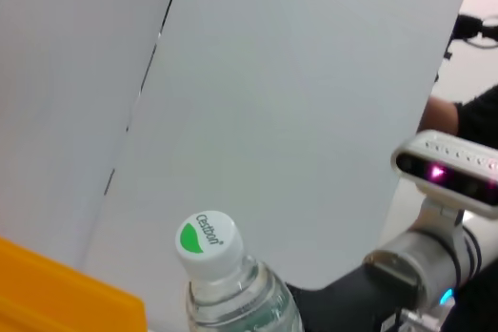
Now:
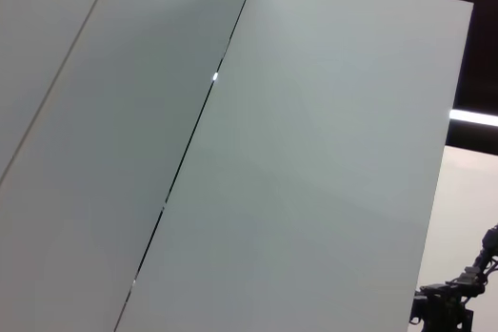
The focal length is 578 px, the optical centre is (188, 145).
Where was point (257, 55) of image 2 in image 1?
out of view
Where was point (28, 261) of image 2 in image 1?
[51, 12]
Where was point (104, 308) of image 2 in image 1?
[133, 58]
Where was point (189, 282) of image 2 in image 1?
[216, 31]
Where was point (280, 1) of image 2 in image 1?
out of view
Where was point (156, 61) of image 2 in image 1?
out of view
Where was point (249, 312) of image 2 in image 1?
[277, 59]
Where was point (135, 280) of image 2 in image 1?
[162, 30]
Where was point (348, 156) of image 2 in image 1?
out of view
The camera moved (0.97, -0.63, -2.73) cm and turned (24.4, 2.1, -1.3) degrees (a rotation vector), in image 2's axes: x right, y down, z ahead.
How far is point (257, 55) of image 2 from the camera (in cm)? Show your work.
In image 1: out of view, so can't triangulate
Estimated depth ≈ 102.8 cm
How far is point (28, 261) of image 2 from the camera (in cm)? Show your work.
In image 1: (51, 12)
Lens distortion: small
With the camera's turn undone = (51, 12) rotated by (-24.4, -2.1, 1.3) degrees = (29, 259)
Disparity in y = 259 - 261 = -2 px, too small to triangulate
Estimated depth ≈ 60.7 cm
